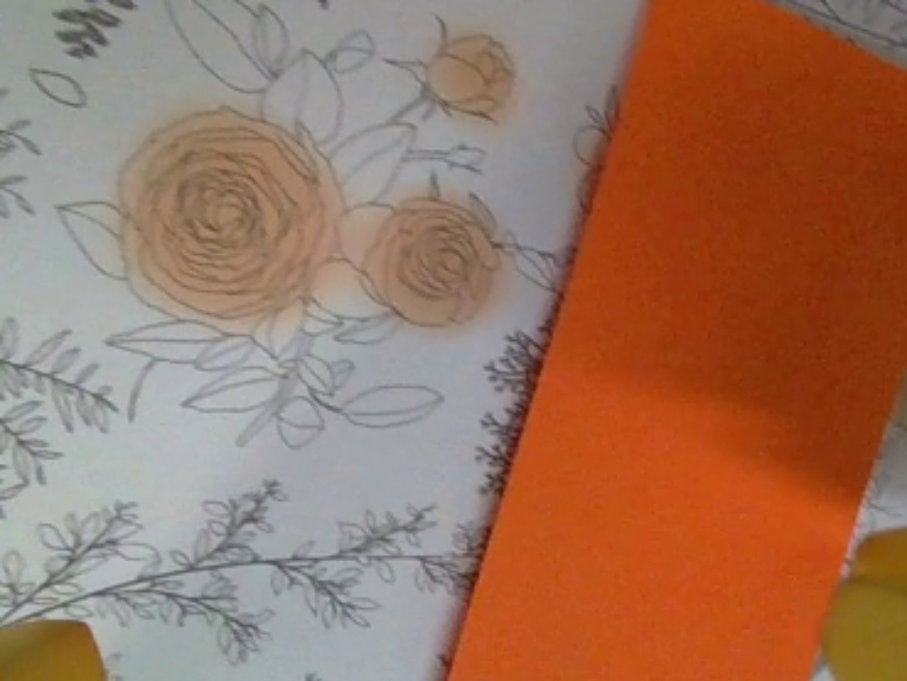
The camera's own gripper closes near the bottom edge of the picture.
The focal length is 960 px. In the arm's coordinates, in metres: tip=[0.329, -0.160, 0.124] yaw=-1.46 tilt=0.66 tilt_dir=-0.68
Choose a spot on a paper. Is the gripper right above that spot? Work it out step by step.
Paper: pixel (741, 308)
Where the gripper would land: (311, 482)
Error right in the picture ~ 0.102 m
Error up in the picture ~ 0.033 m
Picture right, in the arm's axes = (cos(yaw), sin(yaw)) = (cos(-1.46), sin(-1.46)) = (0.111, -0.994)
Picture up, in the arm's axes = (-sin(yaw), cos(yaw)) = (0.994, 0.111)
Move = error right * picture right + error up * picture up = 0.102 * (0.111, -0.994) + 0.033 * (0.994, 0.111) = (0.044, -0.098) m
Goal = tip + move = (0.329, -0.160) + (0.044, -0.098) = (0.373, -0.258) m
Distance to move = sqrt(0.044**2 + (-0.098)**2) = 0.107 m
Lined up (within 0.02 m)? 0.107 >= 0.02, so no
